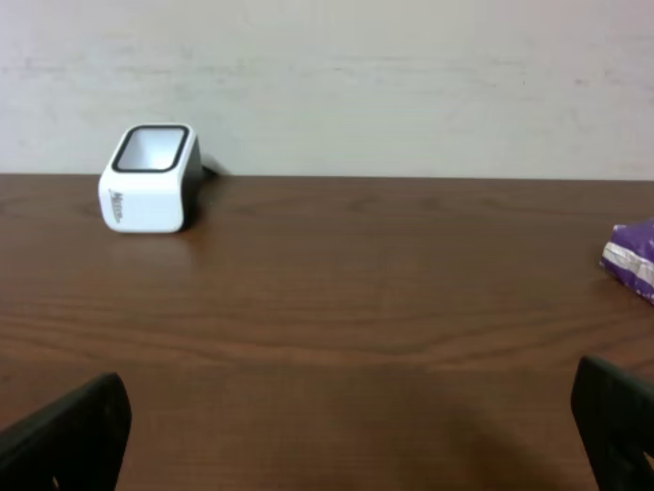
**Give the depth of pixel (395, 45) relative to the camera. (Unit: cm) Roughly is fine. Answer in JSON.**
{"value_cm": 52}

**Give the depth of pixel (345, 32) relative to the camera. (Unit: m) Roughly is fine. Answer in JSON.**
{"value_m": 0.52}

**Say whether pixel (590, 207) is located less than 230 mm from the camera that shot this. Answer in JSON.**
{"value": false}

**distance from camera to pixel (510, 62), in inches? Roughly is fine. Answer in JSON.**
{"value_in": 21}

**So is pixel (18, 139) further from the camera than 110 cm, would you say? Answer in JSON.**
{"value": false}

